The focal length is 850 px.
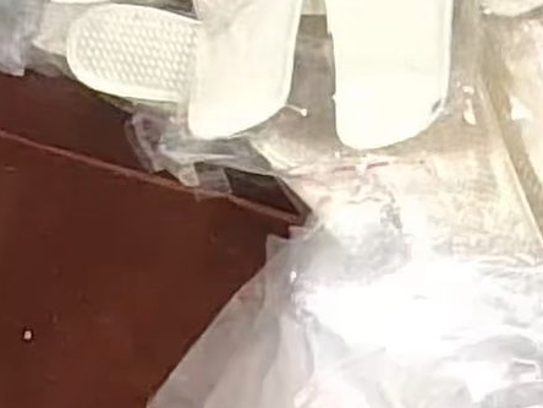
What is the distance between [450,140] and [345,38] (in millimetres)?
117

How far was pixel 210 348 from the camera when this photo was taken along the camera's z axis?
1.716 feet

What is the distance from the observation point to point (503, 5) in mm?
611

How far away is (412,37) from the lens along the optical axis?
604mm

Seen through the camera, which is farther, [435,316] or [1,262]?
[1,262]

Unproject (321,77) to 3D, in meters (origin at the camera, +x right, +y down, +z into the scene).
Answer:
(0.038, -0.095, 0.637)

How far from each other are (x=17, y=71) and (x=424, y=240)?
0.423 m

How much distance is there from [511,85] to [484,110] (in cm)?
4.3

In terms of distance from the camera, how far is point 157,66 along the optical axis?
2.424 ft

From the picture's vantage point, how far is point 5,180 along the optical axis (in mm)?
734

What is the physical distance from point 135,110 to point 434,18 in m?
0.294

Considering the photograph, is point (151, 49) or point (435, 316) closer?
point (435, 316)

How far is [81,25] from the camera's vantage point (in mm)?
759

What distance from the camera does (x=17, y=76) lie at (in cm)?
79.6

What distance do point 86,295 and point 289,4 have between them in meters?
0.275

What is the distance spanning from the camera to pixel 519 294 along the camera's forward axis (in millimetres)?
529

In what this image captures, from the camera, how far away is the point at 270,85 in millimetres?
632

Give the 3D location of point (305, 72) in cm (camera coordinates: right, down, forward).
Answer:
(2.6, -9.9, 64.1)

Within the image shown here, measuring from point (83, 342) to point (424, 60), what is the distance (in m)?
0.310

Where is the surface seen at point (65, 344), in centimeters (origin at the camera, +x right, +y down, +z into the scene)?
(-14.2, 9.8, 62.2)
